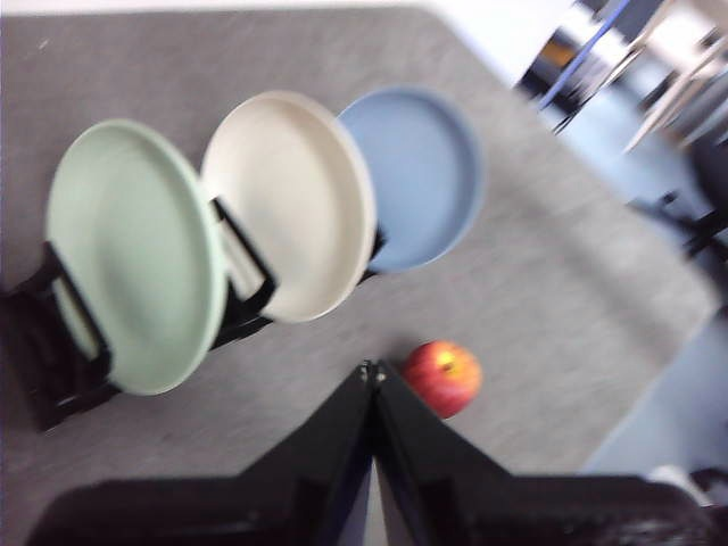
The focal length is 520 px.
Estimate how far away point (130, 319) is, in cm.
41.4
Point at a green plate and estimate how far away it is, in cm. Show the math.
Pixel: (132, 226)
Edge pixels: (88, 129), (194, 367)
Size in pixels = sqrt((194 - 88)^2 + (367 - 129)^2) = 261 px
Real size ≈ 18.9 cm
Distance from the camera = focal length * real size / size in pixels = 520 * 18.9 / 261 = 37.7 cm
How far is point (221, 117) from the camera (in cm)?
63.0
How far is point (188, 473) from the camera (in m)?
0.411
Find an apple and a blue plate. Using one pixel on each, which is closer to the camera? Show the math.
Apple: at (440, 370), depth ≈ 47.6 cm
Blue plate: at (418, 145), depth ≈ 53.6 cm
Depths: 47.6 < 53.6
Answer: apple
